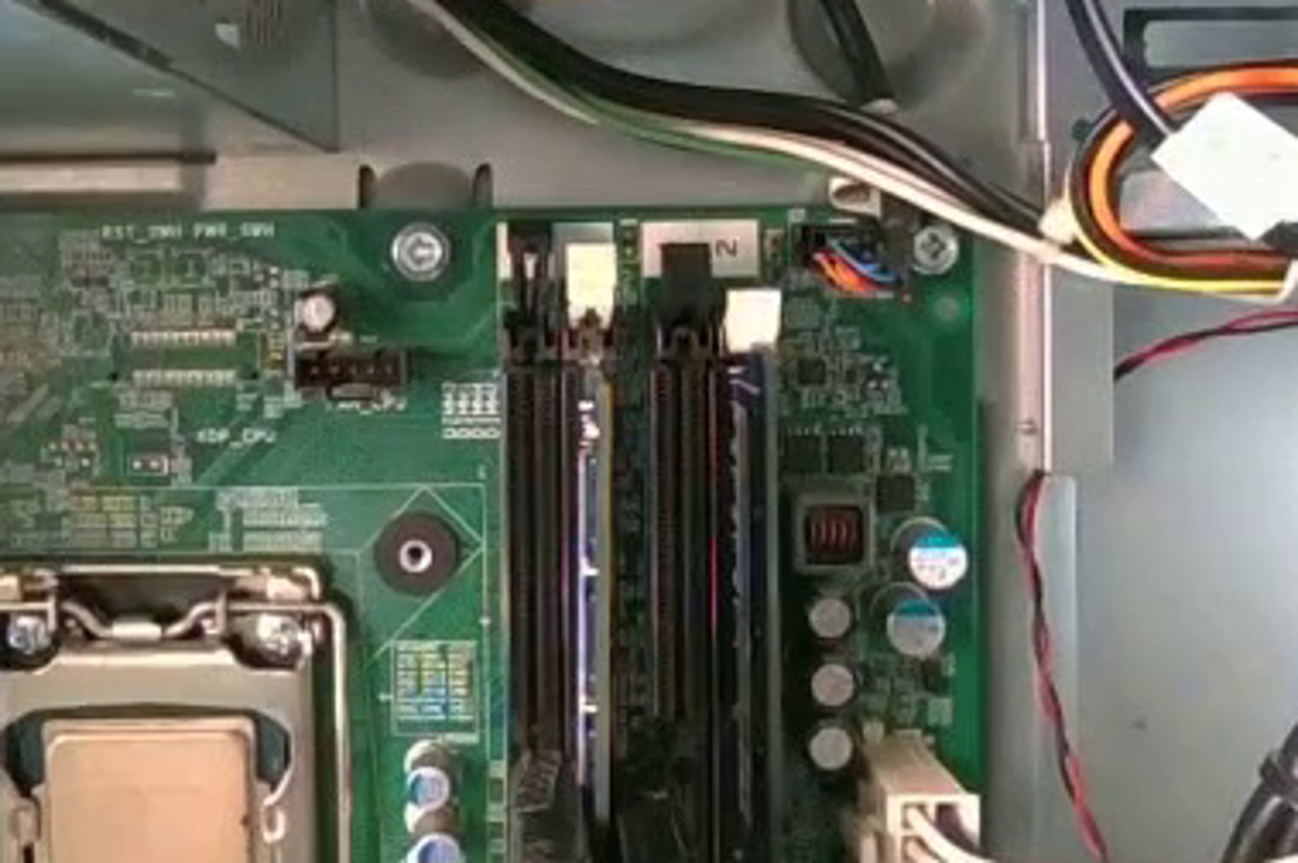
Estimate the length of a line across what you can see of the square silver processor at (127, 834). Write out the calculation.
True size ~ 3.0 cm
Edge pixels: (42, 836), (254, 832)
Size in pixels = sqrt((254 - 42)**2 + (836 - 832)**2) = 212 px
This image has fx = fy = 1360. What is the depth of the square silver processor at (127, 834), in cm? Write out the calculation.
Distance = focal length * true size / size in pixels = 1360 * 3.0 / 212 = 19.2 cm
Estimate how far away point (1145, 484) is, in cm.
20.7
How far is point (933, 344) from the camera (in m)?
0.19
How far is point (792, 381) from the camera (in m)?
0.19
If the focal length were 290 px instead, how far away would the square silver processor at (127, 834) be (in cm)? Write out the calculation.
Distance = focal length * true size / size in pixels = 290 * 3.0 / 212 = 4.1 cm
